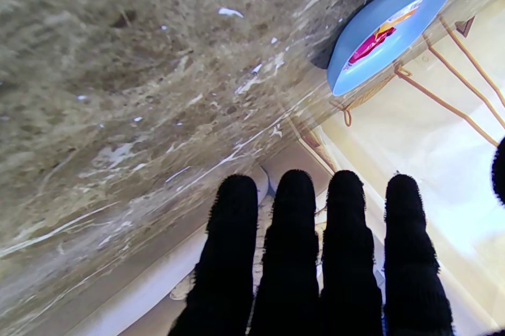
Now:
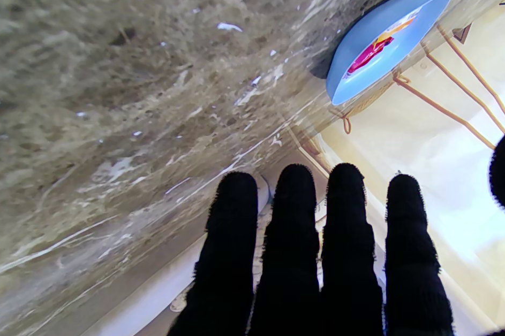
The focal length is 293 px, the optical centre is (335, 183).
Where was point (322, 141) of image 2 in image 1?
[322, 133]
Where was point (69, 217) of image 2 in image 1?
[70, 202]
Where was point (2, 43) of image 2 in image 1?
[4, 22]
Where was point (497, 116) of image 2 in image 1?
[497, 111]
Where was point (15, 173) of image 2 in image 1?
[16, 155]
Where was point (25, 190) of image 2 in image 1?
[27, 173]
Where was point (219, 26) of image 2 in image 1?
[220, 11]
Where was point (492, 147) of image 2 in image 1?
[493, 143]
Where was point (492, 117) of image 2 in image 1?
[493, 111]
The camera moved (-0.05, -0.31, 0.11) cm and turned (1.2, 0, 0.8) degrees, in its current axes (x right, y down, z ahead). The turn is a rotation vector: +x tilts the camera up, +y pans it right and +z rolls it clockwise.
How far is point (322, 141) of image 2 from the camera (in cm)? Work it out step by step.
Same point in image 1: (322, 133)
Lens distortion: small
Corrected for the turn = (322, 133) rotated by (-1.2, 0, -0.8) degrees = (321, 139)
Disparity in y = 139 - 141 = -2 px, too small to triangulate
Depth by eye ≈ 56.7 cm
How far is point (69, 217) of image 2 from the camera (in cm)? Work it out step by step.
Same point in image 1: (70, 202)
Lens distortion: small
Corrected for the turn = (70, 202) rotated by (-1.2, 0, -0.8) degrees = (70, 212)
Disparity in y = 212 - 217 = -5 px, too small to triangulate
Depth by eye ≈ 18.7 cm
